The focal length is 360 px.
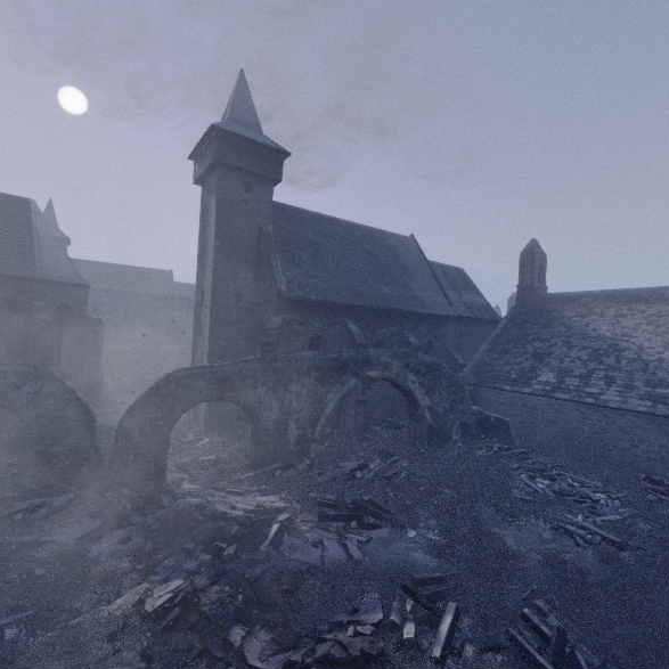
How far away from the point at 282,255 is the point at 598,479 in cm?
1746

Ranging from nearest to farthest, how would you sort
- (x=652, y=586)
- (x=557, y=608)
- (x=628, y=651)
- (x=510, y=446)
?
(x=628, y=651)
(x=557, y=608)
(x=652, y=586)
(x=510, y=446)

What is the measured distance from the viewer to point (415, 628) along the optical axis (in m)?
6.55

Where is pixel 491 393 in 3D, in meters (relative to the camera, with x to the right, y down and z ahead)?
(9.43, 3.52, 21.63)

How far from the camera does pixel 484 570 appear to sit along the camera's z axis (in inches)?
314

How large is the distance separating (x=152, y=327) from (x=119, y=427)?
2876 cm

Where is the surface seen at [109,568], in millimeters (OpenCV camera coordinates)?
(-4555, 4738, 7667)

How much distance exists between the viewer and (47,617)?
6.49 meters

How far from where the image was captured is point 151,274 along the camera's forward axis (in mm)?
51731

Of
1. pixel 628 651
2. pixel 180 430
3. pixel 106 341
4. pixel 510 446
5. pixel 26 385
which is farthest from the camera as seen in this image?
pixel 106 341

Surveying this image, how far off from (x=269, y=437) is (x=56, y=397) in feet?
22.0

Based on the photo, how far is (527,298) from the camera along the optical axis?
25.6 m

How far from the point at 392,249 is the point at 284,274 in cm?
1040

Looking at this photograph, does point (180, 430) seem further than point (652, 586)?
Yes

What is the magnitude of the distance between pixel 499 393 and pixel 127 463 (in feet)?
61.7

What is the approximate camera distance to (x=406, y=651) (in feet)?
19.9

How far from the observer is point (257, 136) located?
19704 millimetres

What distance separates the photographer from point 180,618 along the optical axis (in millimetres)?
6373

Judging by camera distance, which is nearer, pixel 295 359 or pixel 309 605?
pixel 309 605

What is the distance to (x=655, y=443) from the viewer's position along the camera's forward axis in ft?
49.9

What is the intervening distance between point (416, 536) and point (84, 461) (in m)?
10.4

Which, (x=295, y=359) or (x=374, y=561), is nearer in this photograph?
(x=374, y=561)

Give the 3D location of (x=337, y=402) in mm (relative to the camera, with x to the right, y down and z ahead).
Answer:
(156, 2771, 14973)
